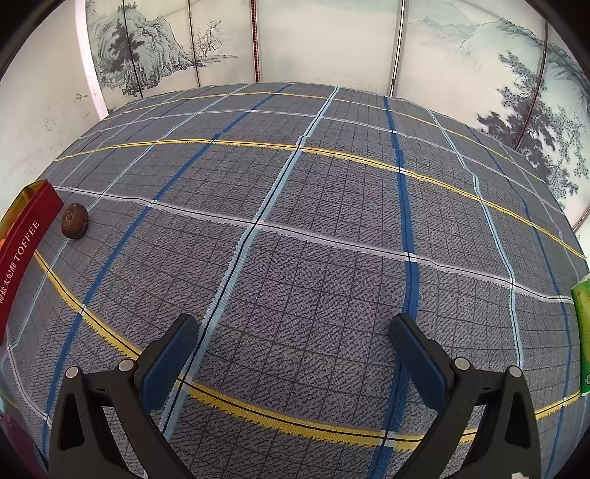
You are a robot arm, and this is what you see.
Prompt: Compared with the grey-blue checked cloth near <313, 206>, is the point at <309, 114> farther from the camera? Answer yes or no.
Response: Yes.

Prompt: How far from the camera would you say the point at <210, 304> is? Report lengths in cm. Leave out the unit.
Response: 11.8

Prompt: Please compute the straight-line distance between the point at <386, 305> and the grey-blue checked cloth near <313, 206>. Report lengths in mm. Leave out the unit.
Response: 87

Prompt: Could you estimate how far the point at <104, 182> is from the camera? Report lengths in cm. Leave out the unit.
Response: 20.2

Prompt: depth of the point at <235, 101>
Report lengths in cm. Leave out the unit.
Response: 33.2

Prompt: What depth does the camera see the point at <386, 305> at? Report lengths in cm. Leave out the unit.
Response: 11.7

